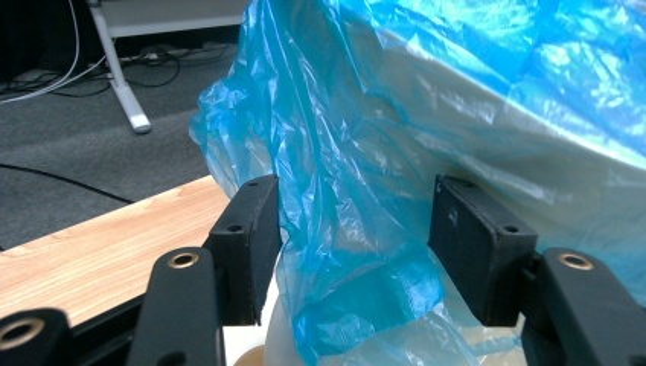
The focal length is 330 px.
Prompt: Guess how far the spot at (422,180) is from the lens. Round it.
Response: It's roughly 4 in from the lens.

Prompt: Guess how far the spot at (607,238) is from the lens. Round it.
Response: It's roughly 4 in from the lens.

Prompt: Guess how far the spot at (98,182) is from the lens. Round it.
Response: It's roughly 46 in from the lens.

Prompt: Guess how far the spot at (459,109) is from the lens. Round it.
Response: It's roughly 3 in from the lens.

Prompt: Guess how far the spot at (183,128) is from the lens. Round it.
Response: It's roughly 57 in from the lens.

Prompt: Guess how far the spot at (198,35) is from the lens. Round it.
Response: It's roughly 76 in from the lens.

